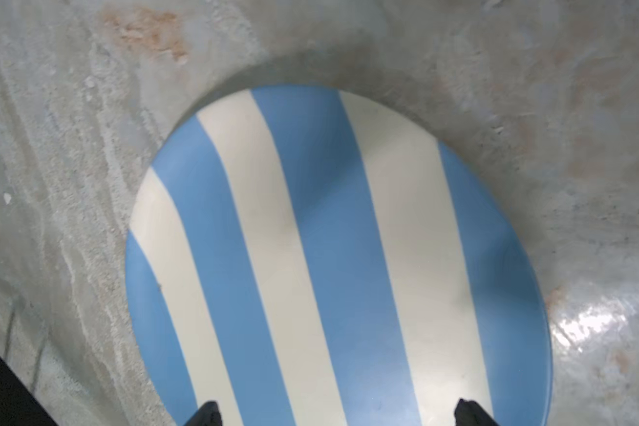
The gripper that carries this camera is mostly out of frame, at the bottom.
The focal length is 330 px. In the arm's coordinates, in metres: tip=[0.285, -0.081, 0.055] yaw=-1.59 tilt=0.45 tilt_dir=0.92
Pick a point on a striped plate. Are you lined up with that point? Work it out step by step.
Striped plate: at (334, 300)
Going straight down, the gripper lands at: (377, 335)
Gap right in the picture ≈ -0.020 m
Gap up in the picture ≈ 0.012 m
Picture right, in the arm's axes = (cos(yaw), sin(yaw)) = (cos(-1.59), sin(-1.59)) = (-0.019, -1.000)
Picture up, in the arm's axes = (-sin(yaw), cos(yaw)) = (1.000, -0.019)
Move = gap right × picture right + gap up × picture up = -0.020 × (-0.019, -1.000) + 0.012 × (1.000, -0.019) = (0.012, 0.020) m
Target = tip + move = (0.285, -0.081) + (0.012, 0.020) = (0.297, -0.061) m
Distance to move = √(0.012² + 0.020²) = 0.023 m
Lined up (within 0.02 m)? 0.023 ≥ 0.02, so no
